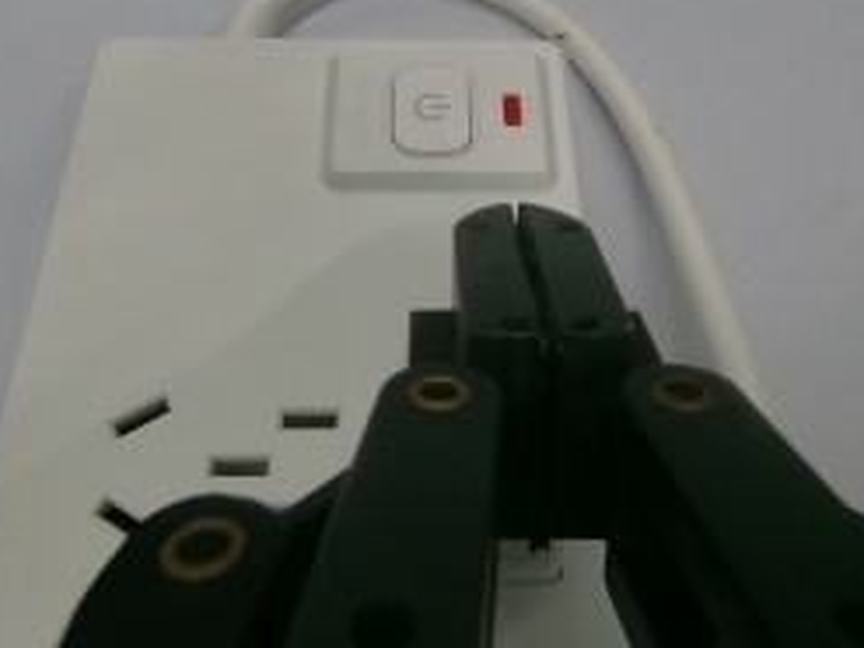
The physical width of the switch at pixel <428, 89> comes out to 1.3 centimetres.
